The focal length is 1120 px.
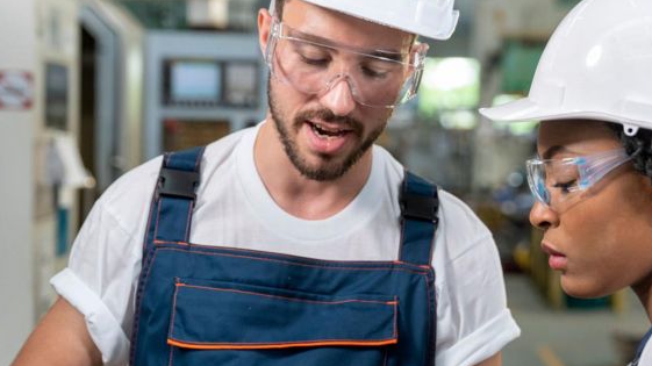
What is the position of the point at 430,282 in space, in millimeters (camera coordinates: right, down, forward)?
(159, 152, 1701)

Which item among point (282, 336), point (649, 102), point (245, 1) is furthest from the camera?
point (245, 1)

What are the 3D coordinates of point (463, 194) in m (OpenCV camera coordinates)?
(1.71, 0.14, 13.91)

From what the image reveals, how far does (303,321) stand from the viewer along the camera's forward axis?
5.44ft

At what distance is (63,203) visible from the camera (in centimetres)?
374

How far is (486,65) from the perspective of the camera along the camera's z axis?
1129 cm

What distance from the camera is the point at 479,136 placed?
44.6 feet

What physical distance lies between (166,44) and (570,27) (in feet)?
16.5

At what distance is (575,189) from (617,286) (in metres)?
0.12

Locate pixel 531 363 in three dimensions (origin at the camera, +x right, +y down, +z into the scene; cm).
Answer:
(138, 121, 747)

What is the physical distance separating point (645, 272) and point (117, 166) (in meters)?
4.78

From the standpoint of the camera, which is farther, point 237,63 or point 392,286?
point 237,63

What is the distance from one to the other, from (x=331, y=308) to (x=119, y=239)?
1.13ft

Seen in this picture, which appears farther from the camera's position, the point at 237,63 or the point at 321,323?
the point at 237,63

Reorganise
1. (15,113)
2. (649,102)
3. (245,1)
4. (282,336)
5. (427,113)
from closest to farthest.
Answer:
(649,102) → (282,336) → (15,113) → (245,1) → (427,113)

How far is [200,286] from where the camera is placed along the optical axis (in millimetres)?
1669

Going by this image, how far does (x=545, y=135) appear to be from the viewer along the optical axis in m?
1.35

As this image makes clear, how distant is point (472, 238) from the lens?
1.80m

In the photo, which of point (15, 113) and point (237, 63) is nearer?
point (15, 113)

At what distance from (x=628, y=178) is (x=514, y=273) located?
11.3m

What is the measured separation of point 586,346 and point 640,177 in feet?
23.4

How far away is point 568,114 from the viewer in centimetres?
128

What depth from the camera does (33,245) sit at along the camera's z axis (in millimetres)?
3412
